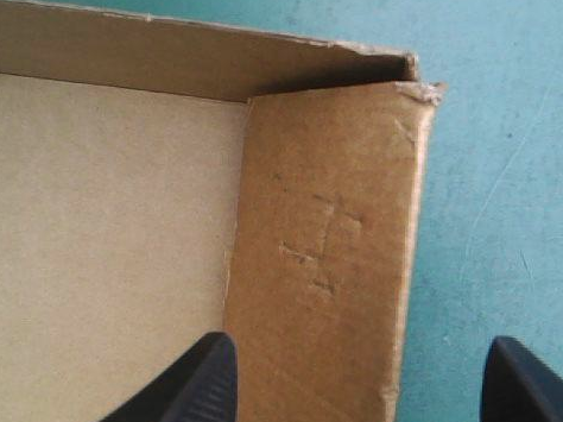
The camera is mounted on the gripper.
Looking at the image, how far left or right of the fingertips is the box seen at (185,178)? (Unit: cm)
Left by 7.1 cm
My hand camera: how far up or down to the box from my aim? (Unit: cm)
Up by 0.4 cm
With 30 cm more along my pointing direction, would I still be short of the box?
No
